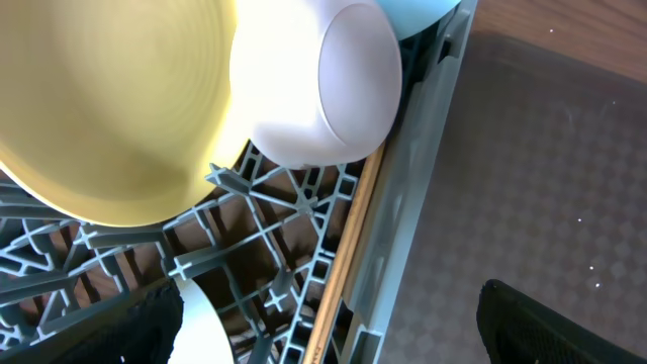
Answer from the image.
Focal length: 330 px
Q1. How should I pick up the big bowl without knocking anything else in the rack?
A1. Grip it gently by the rim and lift it slowly away from the cup beside it.

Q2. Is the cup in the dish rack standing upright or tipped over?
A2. tipped over

Q3. Find the depth of the spot at x=349, y=243.
A3. 246 millimeters

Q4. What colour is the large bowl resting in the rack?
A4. The large bowl is yellow.

